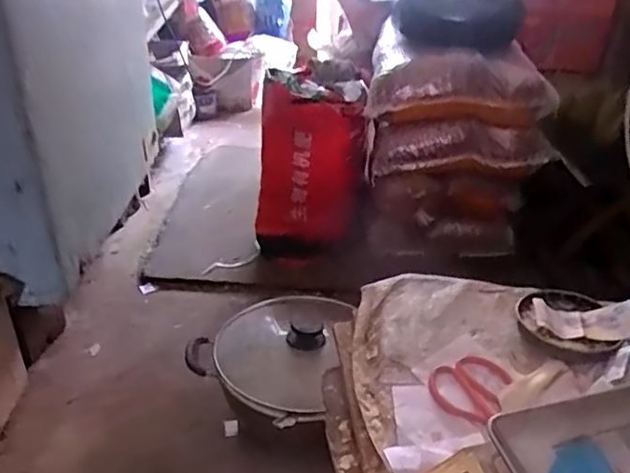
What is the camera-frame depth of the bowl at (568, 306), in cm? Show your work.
Edges: (518, 328), (623, 341)
Real size across the view ≈ 14.1 cm
Size in pixels = √((623 - 518)² + (341 - 328)²) = 106 px
Focal length ≈ 610 px
Depth = focal length · real size / size in pixels = 610 · 14.1 / 106 = 81.1 cm
